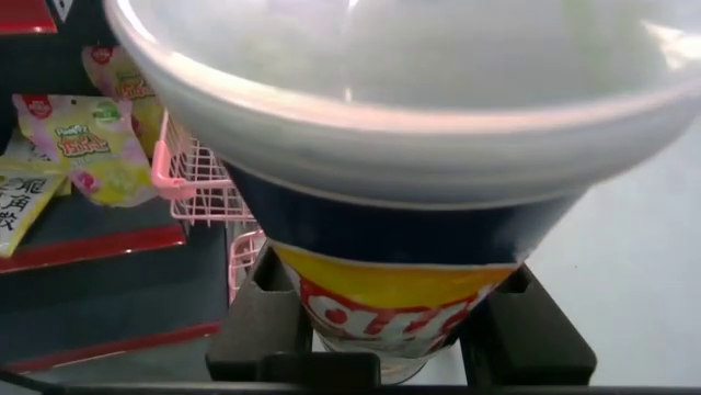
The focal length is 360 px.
- dist point x=610, y=296 to point x=114, y=306 (centimetres): 157.8
- d(point x=64, y=72, point x=103, y=304) (centimetres): 59.1
- point x=114, y=306 camera range (centimetres): 94.1
- distance between point x=581, y=260 and point x=613, y=294 (centimetres): 14.8
- measured depth of point x=103, y=304 (centimetres): 94.2
- point x=613, y=294 z distance from camera (centimetres): 127.6
- camera depth of point x=137, y=371 (centimetres): 92.7
- point x=581, y=260 observed depth (centimetres): 134.2
